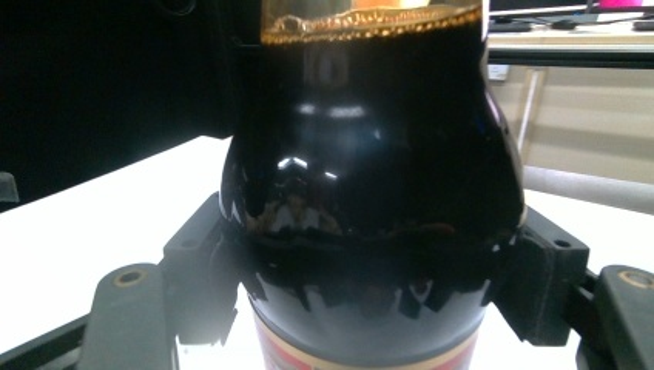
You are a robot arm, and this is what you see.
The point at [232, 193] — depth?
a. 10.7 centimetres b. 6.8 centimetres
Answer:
b
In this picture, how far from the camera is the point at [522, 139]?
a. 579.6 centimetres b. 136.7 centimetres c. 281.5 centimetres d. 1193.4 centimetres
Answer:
b
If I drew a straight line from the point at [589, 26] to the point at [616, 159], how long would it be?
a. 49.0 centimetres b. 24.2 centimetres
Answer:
a
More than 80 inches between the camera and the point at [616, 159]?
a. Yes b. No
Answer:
b
